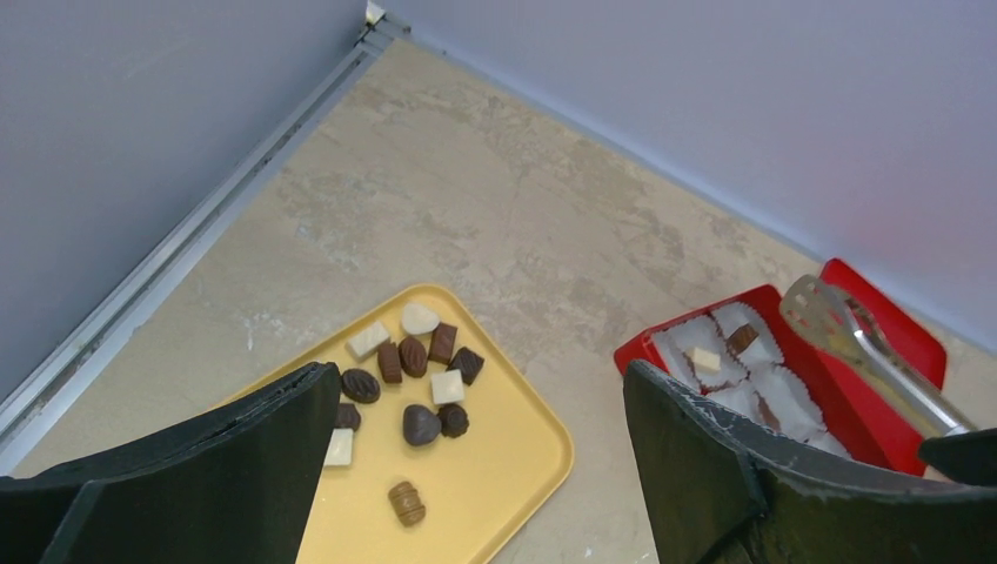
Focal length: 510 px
Q: Relative to the gripper, how far over to the left or right is the chocolate near (x=361, y=388)? Use inches.
A: 4.3 left
Q: Tell me whether the jaws would still fall short of the chocolate near (x=361, y=388) once pushed 3.2 in along their axis.
A: yes
Q: Give me the range from the camera to the yellow tray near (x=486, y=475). Use inches. Digits only.
A: 16.7
